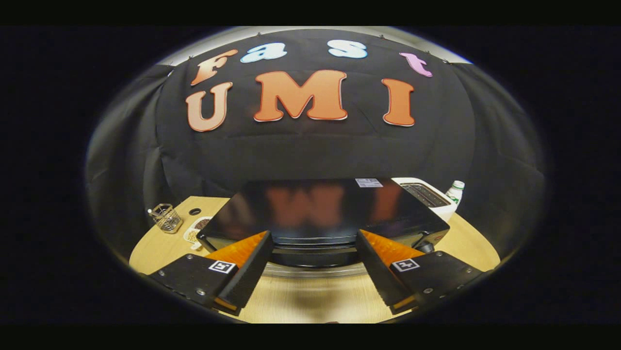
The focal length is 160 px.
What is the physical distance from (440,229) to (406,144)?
0.722 m

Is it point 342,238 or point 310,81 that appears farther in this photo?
point 310,81

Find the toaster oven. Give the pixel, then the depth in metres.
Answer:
(320, 214), 0.245 metres

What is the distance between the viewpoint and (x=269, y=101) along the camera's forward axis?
2.179 feet

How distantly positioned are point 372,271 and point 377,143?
30.19 inches

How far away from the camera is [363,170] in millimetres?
806

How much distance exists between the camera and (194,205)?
630mm

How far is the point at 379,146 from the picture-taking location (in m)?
0.755

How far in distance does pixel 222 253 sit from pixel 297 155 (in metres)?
0.712

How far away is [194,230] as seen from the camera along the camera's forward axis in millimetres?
419

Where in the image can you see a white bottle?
(455, 192)

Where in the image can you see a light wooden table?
(310,301)

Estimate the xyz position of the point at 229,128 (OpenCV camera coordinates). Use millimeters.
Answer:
(-454, -325, 715)

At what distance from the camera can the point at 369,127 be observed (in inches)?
28.27

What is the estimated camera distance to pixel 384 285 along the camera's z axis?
0.075m

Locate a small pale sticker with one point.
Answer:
[368, 183]

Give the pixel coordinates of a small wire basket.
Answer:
(166, 218)

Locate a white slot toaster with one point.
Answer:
(429, 196)

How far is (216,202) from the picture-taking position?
65.7 centimetres

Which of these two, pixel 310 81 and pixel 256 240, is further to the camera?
pixel 310 81

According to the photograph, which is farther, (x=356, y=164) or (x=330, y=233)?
(x=356, y=164)

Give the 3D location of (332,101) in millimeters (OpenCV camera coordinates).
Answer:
(83, -435, 669)

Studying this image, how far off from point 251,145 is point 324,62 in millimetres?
628
